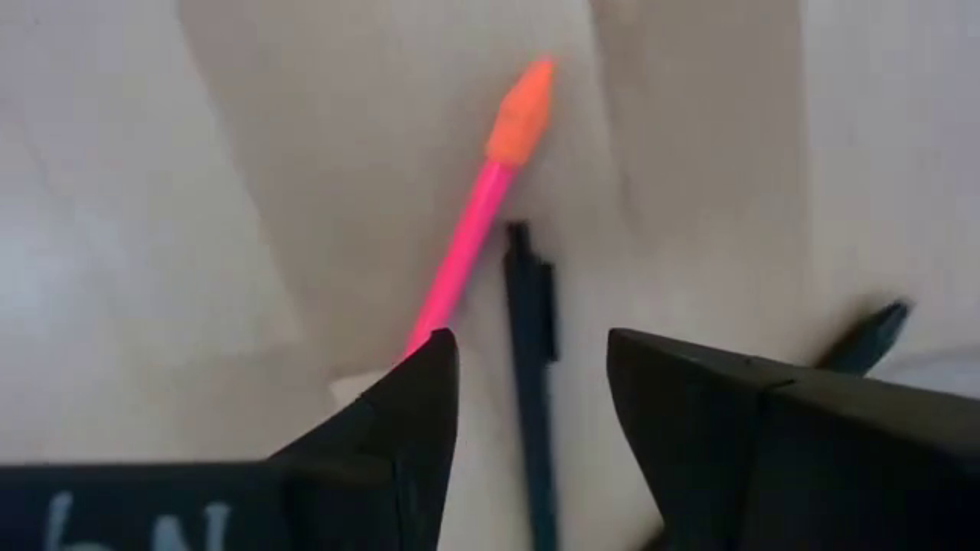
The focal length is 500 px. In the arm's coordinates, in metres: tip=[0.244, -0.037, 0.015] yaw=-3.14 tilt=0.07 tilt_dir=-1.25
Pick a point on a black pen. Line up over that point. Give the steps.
Black pen: at (532, 360)
Going straight down, the gripper lands at: (531, 313)
Offset right in the picture ≈ 0.000 m
Offset up in the picture ≈ -0.015 m
Picture right, in the arm's axes = (cos(yaw), sin(yaw)) = (cos(-3.14), sin(-3.14)) = (-1.000, -0.002)
Picture up, in the arm's axes = (-sin(yaw), cos(yaw)) = (0.002, -1.000)
Move = offset right * picture right + offset up * picture up = 0.000 * (-1.000, -0.002) + (-0.015) * (0.002, -1.000) = (0.000, 0.015) m
Goal = tip + move = (0.244, -0.037) + (0.000, 0.015) = (0.244, -0.022) m
Distance to move = sqrt(0.000^2 + 0.015^2) = 0.015 m
Already lined up (within 0.02 m)? 0.015 < 0.02, so yes
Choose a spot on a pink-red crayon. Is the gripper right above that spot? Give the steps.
Pink-red crayon: at (467, 244)
Going straight down, the gripper lands at: (531, 313)
Offset right in the picture ≈ -0.017 m
Offset up in the picture ≈ 0.019 m
Picture right, in the arm's axes = (cos(yaw), sin(yaw)) = (cos(-3.14), sin(-3.14)) = (-1.000, -0.002)
Picture up, in the arm's axes = (-sin(yaw), cos(yaw)) = (0.002, -1.000)
Move = offset right * picture right + offset up * picture up = -0.017 * (-1.000, -0.002) + 0.019 * (0.002, -1.000) = (0.017, -0.019) m
Goal = tip + move = (0.244, -0.037) + (0.017, -0.019) = (0.261, -0.056) m
Distance to move = sqrt(0.017^2 + (-0.019)^2) = 0.025 m
Lined up (within 0.02 m)? 0.025 >= 0.02, so no
